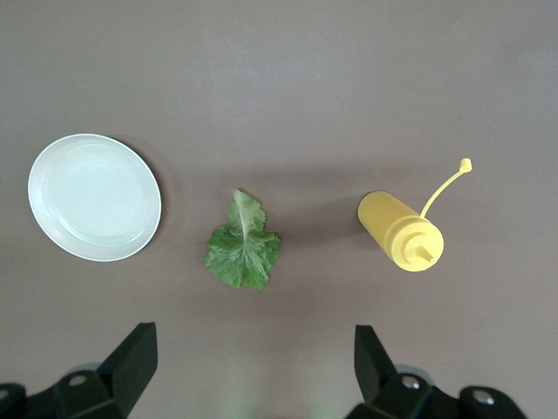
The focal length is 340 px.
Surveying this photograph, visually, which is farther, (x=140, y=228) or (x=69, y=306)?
(x=69, y=306)

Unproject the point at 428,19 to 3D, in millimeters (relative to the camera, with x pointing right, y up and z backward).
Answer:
(206, 267, -467)

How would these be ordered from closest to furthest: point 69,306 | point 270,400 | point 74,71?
point 74,71, point 69,306, point 270,400

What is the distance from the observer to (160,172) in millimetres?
521

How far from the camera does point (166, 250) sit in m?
0.556

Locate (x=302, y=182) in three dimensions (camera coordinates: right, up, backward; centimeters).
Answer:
(3.3, 4.4, -52.8)

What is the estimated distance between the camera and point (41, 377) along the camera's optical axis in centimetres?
61.8

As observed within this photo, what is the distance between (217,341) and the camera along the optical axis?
0.604 m

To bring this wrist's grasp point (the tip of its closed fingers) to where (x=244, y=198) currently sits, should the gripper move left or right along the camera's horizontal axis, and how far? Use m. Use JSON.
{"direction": "left", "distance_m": 0.044}

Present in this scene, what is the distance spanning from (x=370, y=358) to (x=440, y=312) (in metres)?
0.549

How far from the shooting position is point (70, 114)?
1.627ft

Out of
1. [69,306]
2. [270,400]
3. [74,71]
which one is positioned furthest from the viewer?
[270,400]

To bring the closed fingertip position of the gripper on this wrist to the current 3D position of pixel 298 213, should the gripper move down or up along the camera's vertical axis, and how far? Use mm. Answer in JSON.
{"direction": "up", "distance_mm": 56}

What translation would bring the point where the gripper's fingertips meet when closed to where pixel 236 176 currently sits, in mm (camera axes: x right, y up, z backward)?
(-58, 113, -361)

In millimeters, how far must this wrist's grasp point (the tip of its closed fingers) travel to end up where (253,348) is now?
485

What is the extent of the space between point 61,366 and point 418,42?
0.805m

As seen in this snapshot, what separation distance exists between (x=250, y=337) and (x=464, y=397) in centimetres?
54.4

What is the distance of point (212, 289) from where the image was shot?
1.892ft

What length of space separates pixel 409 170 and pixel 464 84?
14.5 centimetres

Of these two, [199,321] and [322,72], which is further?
[199,321]

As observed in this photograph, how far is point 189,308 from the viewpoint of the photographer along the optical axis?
0.585 metres

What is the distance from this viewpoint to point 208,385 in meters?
0.629

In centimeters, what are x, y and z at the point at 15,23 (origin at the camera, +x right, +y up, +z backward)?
(-36.6, 25.8, -46.2)

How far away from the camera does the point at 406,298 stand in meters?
0.585

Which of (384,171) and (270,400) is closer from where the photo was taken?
(384,171)

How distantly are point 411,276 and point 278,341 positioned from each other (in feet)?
0.852

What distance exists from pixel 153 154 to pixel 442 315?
1.832ft
